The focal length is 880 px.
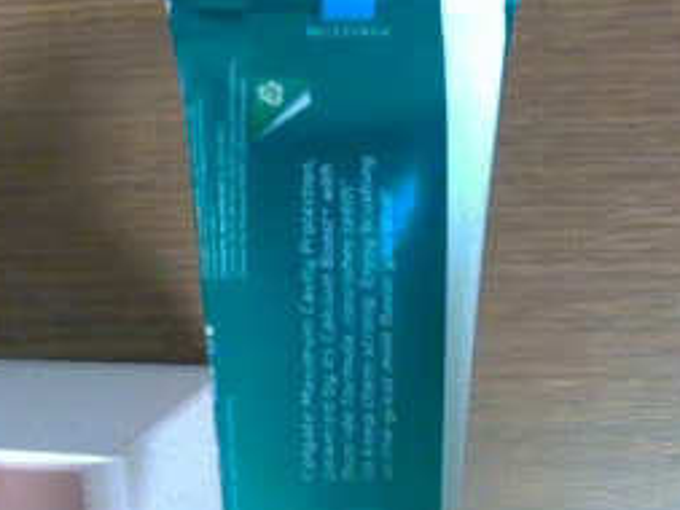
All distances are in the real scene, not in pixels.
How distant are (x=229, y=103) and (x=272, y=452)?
0.031m

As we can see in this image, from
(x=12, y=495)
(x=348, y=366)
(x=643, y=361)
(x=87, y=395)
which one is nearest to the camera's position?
(x=348, y=366)

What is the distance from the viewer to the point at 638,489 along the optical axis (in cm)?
23.8

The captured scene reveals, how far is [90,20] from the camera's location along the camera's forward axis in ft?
0.814

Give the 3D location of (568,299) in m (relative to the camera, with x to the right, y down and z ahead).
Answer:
(0.062, 0.012, 0.238)

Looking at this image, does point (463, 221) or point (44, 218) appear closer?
point (463, 221)

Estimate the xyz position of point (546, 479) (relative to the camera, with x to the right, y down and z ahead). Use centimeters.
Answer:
(5.8, 6.3, 24.1)

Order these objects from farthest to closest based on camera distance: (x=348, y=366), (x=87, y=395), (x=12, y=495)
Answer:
(x=12, y=495), (x=87, y=395), (x=348, y=366)

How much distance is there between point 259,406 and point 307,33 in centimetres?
3.3

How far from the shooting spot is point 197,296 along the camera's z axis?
9.82 inches

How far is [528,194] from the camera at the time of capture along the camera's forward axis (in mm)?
237

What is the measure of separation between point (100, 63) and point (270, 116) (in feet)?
0.613

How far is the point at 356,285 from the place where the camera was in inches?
3.05

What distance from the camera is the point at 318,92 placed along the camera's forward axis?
7.7 centimetres

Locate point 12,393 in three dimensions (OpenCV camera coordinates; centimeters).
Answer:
(-8.1, 3.4, 21.1)

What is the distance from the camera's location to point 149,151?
248 mm

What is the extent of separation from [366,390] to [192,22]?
36 mm

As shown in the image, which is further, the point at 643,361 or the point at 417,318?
the point at 643,361

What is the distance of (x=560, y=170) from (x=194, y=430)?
0.117 meters

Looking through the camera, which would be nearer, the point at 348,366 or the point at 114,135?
the point at 348,366

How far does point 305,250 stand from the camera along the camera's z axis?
0.254 ft

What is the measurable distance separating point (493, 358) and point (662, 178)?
0.065 metres

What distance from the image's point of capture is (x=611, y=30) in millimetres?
233
